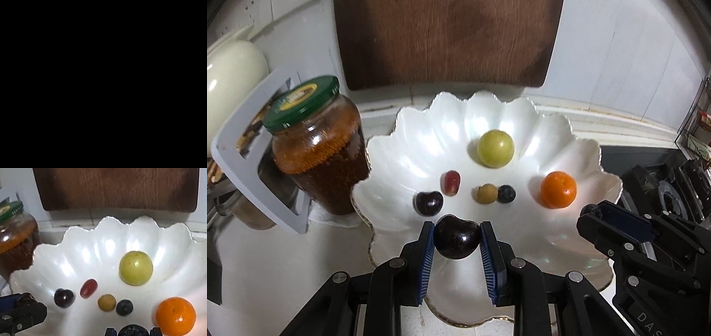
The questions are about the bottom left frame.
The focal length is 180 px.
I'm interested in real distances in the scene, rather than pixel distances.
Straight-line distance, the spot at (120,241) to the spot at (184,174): fifteen centimetres.
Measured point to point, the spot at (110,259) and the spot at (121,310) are ten centimetres apart.
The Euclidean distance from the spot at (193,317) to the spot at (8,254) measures twenty-six centimetres.
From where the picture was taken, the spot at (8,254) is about twenty-five centimetres away.
